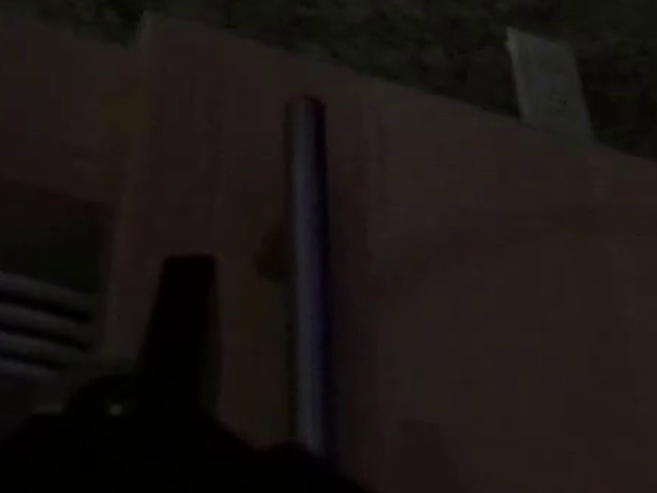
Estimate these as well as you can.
### Judge whether pixel [512, 442] lies more than 70 centimetres away from the camera. Write 1 for yes and 0 for no.
0

### Need depth of pixel [594, 328] from the camera. (Unit: centimetres) Round it. Spell it out.
Thirty-three centimetres

### Which has the larger distance to the camera, pixel [578, 176] or pixel [433, 44]?
Pixel [433, 44]

### I need to know: is pixel [441, 9] over 50 centimetres from the camera? Write 1 for yes and 0 for no.
1

### is pixel [565, 209] further away than 63 centimetres from cam
Write 1 for yes and 0 for no.
0

